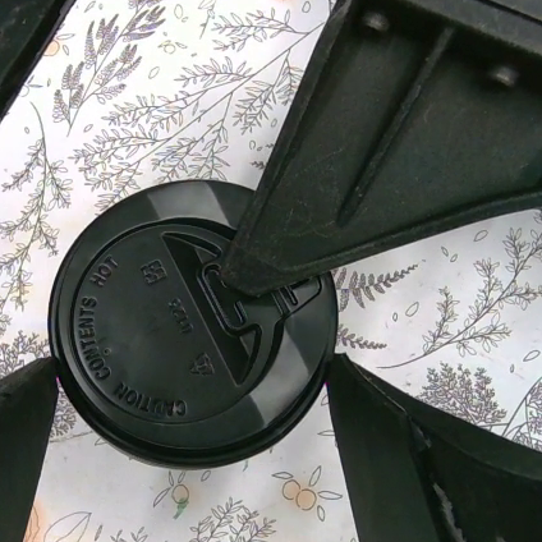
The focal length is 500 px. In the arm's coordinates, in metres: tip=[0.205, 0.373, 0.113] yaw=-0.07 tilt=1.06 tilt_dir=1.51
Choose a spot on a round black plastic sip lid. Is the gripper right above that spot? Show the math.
Round black plastic sip lid: at (189, 371)
Spot straight below the gripper: (192, 370)
Error right in the image ≈ 0.000 m
Error up in the image ≈ 0.000 m
Image right, in the arm's axes = (cos(yaw), sin(yaw)) = (cos(-0.07), sin(-0.07)) = (0.998, -0.070)
Image up, in the arm's axes = (-sin(yaw), cos(yaw)) = (0.070, 0.998)
Move = error right × image right + error up × image up = 0.000 × (0.998, -0.070) + 0.000 × (0.070, 0.998) = (0.000, 0.000) m
Target = tip + move = (0.205, 0.373) + (0.000, 0.000) = (0.205, 0.373) m
Distance to move = √(0.000² + 0.000²) = 0.000 m
Lined up (within 0.02 m)? 0.000 < 0.02, so yes
